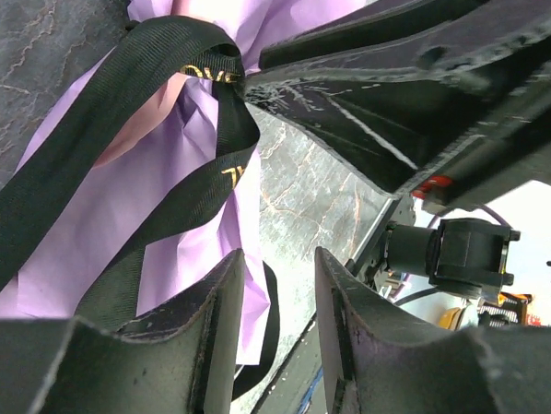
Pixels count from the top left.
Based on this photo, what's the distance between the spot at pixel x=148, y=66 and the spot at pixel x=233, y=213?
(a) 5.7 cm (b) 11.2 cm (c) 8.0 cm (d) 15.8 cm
(c)
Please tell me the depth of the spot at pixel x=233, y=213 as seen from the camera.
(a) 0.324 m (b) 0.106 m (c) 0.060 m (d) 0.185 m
(d)
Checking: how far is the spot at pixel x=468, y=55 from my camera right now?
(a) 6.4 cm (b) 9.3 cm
(b)
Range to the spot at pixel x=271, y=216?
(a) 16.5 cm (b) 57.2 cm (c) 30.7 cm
(c)
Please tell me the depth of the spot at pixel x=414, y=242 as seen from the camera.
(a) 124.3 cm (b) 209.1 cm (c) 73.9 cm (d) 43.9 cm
(d)
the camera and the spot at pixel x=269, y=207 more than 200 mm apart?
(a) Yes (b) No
(a)
